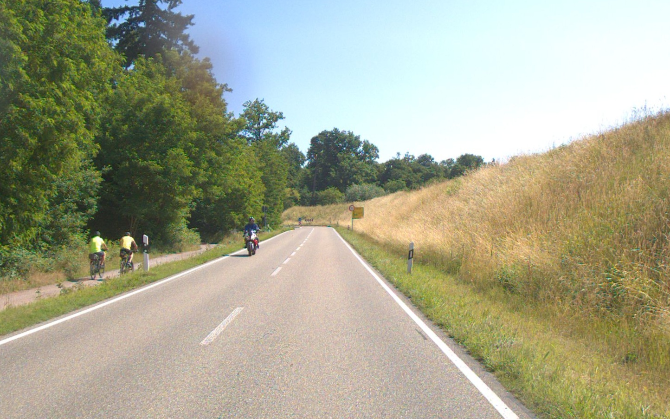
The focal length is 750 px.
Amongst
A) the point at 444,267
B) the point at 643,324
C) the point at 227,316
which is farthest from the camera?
the point at 444,267

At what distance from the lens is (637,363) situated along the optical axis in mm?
7526

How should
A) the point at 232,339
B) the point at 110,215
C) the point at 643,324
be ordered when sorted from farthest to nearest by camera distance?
the point at 110,215 > the point at 232,339 > the point at 643,324

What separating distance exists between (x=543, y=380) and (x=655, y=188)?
9365 millimetres

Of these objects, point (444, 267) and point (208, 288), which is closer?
point (208, 288)

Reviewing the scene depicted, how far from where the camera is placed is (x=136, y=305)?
1358 centimetres

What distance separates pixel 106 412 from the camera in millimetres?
5995

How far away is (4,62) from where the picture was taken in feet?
64.2

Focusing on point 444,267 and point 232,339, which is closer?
point 232,339

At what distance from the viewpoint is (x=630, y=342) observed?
28.1 ft

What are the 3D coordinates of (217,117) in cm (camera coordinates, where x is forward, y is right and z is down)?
(4902, -763, -571)

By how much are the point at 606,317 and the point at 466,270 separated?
9416 millimetres

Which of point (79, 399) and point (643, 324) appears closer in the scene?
point (79, 399)

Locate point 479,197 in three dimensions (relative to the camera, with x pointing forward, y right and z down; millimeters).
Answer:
(32333, 6224, -509)

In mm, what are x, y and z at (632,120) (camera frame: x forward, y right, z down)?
(23539, 9355, -2668)

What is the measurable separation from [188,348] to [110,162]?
3757cm

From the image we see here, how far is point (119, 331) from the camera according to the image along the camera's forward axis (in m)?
10.3

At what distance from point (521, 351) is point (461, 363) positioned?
70cm

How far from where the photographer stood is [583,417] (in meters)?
5.62

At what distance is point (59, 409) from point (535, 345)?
4887mm

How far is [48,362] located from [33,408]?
209cm

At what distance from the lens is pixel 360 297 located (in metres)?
14.9

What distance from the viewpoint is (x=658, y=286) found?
416 inches
